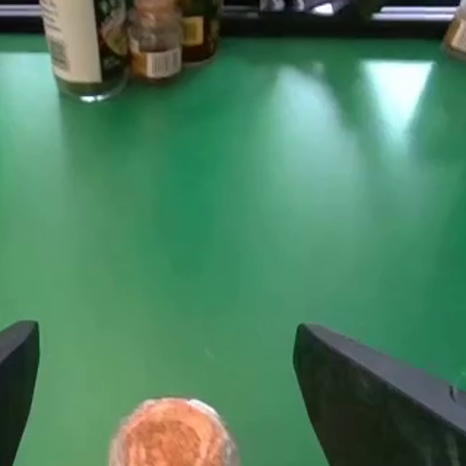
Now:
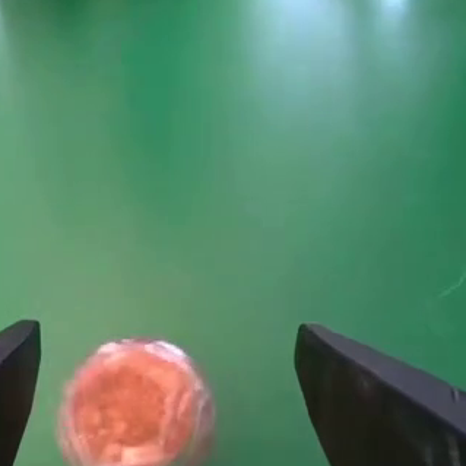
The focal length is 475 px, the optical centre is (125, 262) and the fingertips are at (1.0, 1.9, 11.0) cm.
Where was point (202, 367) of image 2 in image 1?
[228, 425]
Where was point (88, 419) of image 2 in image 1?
[135, 457]
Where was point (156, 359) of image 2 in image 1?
[192, 410]
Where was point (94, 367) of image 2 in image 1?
[141, 414]
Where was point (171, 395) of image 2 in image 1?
[205, 440]
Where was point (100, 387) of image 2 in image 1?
[146, 431]
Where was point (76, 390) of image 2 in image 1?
[126, 432]
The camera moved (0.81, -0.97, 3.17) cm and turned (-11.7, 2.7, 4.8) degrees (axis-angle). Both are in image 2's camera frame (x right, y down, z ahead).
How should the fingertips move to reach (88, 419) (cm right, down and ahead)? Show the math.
In image 1: (135, 457)
Lens distortion: small
With the camera's turn undone = (135, 457) rotated by (11.7, -2.7, -4.8) degrees = (124, 351)
Parallax in y = 351 − 419 = -68 px
Pixels from centre = 351 − 262 = 89 px
Depth = (focal length × move down − pixels from centre × move ahead) / parallax = (475 × (-0.97) − 89 × 3.17) / (-68) = (-460.75 − 282.13) / (-68) = -742.88 / (-68) = 10.9 cm
Right of the camera = (x − centre x) × depth / focal length = (88 − 125) × 10.9 / 475 = -0.8 cm
Down from the camera = (y − centre y) × depth / focal length = (419 − 262) × 10.9 / 475 = 3.6 cm
Offset = (right, down, depth) − fingertips = (-0.8, 3.6, 10.9) − (1.0, 1.9, 11.0) = (-1.8, 1.7, -0.1) cm
Between the fingers? maybe
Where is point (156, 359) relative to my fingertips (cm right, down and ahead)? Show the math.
In image 1: (192, 410)
Lens distortion: small
With the camera's turn undone = (192, 410) rotated by (11.7, -2.7, -4.8) degrees = (175, 303)
Parallax in y = 303 − 359 = -56 px
Pixels from centre = 303 − 262 = 41 px
Depth = (focal length × move down − pixels from centre × move ahead) / parallax = (475 × (-0.97) − 41 × 3.17) / (-56) = (-460.75 − 129.97) / (-56) = -590.72 / (-56) = 10.5 cm
Right of the camera = (x − centre x) × depth / focal length = (156 − 125) × 10.5 / 475 = 0.7 cm
Down from the camera = (y − centre y) × depth / focal length = (359 − 262) × 10.5 / 475 = 2.1 cm
Offset = (right, down, depth) − fingertips = (0.7, 2.1, 10.5) − (1.0, 1.9, 11.0) = (-0.3, 0.2, -0.5) cm
Between the fingers? yes
